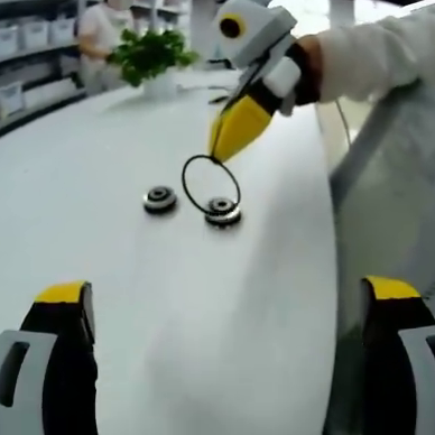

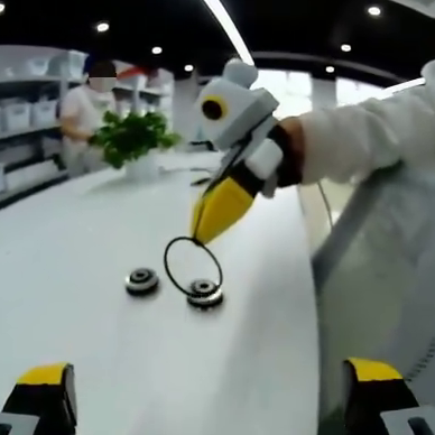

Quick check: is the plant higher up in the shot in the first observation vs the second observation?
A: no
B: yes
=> B
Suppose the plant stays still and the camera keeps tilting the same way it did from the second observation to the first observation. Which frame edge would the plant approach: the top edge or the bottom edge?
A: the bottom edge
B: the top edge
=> B
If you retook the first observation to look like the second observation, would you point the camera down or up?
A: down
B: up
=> B
